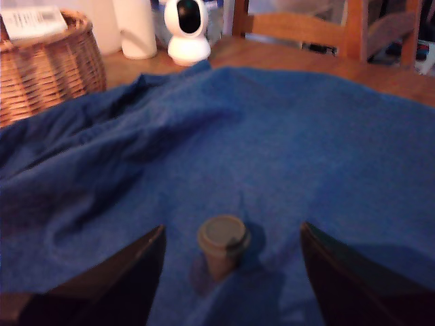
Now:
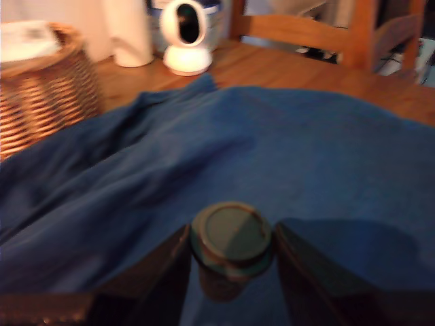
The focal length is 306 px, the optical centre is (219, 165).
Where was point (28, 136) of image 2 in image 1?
[36, 103]
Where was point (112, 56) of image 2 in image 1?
[121, 51]
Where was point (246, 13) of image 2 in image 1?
[249, 13]
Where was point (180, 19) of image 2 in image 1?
[182, 11]
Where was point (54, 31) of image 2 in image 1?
[63, 15]
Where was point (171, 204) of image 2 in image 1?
[161, 162]
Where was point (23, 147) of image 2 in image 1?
[32, 113]
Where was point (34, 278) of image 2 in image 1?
[33, 209]
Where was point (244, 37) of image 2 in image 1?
[246, 34]
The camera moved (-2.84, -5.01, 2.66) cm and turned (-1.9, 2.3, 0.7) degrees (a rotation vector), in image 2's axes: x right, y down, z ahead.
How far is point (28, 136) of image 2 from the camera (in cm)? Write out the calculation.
Match in image 1: (36, 103)
Lens distortion: small
Without the rotation = (36, 103) rotated by (1.9, -2.3, -0.7) degrees = (17, 93)
Shift in y = 93 - 136 = -43 px
Pixels from centre = 93 - 165 = -72 px
Depth = (focal length * move down - pixels from centre * move ahead) / shift = (306 * (-5.01) - (-72) * 2.66) / (-43) = (-1533.06 - (-191.52)) / (-43) = -1341.54 / (-43) = 31.2 cm
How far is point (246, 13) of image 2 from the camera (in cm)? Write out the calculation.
Match in image 1: (249, 13)
Lens distortion: small
Without the rotation = (249, 13) rotated by (1.9, -2.3, -0.7) degrees = (235, 0)
Shift in y = 0 - 13 = -13 px
Pixels from centre = 0 - 165 = -165 px
Depth = (focal length * move down - pixels from centre * move ahead) / shift = (306 * (-5.01) - (-165) * 2.66) / (-13) = (-1533.06 - (-438.9)) / (-13) = -1094.16 / (-13) = 84.2 cm
